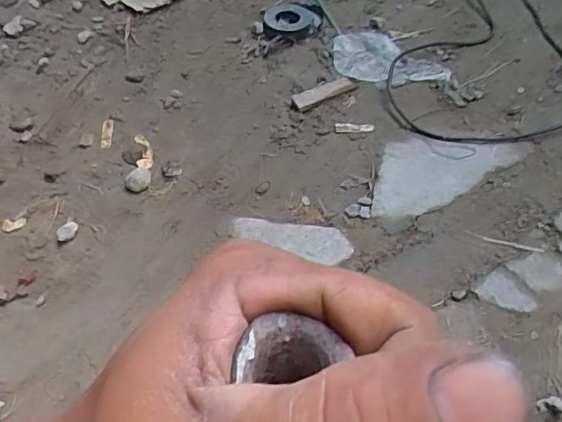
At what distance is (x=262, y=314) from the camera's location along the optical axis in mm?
119

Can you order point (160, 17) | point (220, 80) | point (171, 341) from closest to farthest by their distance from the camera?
point (171, 341) < point (220, 80) < point (160, 17)

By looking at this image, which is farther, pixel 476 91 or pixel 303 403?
pixel 476 91

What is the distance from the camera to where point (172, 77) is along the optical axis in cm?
84.1

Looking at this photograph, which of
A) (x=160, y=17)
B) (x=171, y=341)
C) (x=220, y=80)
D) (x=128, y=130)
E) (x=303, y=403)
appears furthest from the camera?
(x=160, y=17)

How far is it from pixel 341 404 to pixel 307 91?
0.754 m

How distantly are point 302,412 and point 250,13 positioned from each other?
3.176 feet

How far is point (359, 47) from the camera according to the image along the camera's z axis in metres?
0.885

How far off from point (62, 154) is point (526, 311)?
633 mm

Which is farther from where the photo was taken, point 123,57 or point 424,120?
point 123,57

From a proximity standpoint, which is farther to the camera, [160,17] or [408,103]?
[160,17]

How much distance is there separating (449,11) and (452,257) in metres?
0.601

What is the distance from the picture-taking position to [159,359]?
109 millimetres

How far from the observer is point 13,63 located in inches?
33.86

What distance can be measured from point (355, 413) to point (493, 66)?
2.989 ft

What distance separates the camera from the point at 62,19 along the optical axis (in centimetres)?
92.9

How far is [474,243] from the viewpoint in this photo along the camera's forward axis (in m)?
0.628

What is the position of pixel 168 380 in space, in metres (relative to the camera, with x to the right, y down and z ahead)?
(-0.023, 0.035, 0.107)

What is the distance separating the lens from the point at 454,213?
26.16 inches

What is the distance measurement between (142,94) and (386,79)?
391 millimetres

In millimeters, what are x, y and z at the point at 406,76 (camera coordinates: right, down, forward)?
(206, -220, 847)

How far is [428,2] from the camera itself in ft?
3.327

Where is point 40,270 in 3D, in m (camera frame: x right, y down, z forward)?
(-0.289, 0.071, 0.620)
